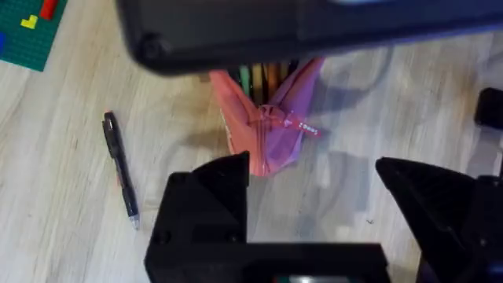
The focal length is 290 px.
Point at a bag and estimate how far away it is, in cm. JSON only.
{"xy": [266, 128], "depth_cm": 25.8}
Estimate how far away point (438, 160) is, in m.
0.342
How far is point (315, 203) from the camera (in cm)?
34.1
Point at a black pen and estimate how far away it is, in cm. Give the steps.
Pixel: (111, 126)
Edges: (106, 112), (136, 228)
Size in pixels = √((136 − 106)² + (228 − 112)²) = 120 px
True size ≈ 14.4 cm
Distance = focal length × true size ÷ size in pixels = 290 × 14.4 ÷ 120 = 34.8 cm
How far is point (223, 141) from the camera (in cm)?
34.8
